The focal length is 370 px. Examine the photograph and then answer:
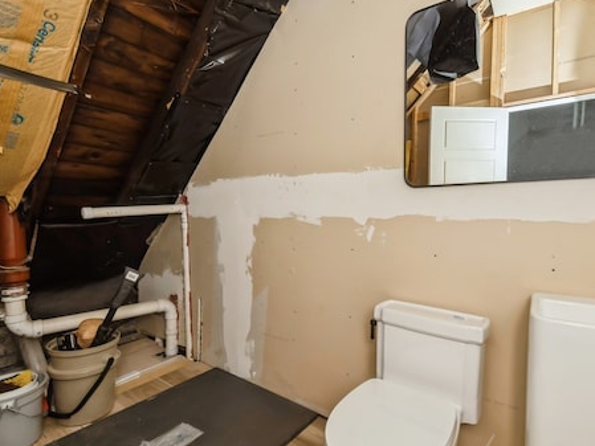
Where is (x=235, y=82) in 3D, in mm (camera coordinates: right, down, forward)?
(-339, -761, 2058)

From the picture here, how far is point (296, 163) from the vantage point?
6.09 ft

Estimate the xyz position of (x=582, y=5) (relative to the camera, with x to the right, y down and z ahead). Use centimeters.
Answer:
(88, -66, 117)

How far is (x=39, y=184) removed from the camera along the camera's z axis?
189 centimetres

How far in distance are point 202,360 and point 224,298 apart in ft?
1.71

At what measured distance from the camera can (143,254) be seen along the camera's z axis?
279 cm

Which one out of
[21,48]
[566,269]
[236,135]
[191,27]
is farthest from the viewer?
[236,135]

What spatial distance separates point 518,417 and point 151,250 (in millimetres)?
2420

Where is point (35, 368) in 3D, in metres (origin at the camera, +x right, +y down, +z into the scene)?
(-1.48, 0.83, 2.04)

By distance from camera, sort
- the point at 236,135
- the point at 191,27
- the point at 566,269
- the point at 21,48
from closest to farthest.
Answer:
the point at 566,269, the point at 21,48, the point at 191,27, the point at 236,135

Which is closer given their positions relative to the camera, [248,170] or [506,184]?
[506,184]

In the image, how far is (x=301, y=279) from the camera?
1.87m

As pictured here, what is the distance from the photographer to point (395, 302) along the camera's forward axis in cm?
148

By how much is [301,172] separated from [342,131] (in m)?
0.29

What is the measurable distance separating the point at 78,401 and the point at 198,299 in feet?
2.80

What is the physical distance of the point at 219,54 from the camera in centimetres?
186

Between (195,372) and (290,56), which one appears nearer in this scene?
(290,56)

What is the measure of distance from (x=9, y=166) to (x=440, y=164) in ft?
6.29

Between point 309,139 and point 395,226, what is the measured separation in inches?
23.9

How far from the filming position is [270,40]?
1954 millimetres

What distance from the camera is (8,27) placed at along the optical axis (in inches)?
53.3

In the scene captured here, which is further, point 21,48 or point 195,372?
point 195,372

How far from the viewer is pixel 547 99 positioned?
3.98ft
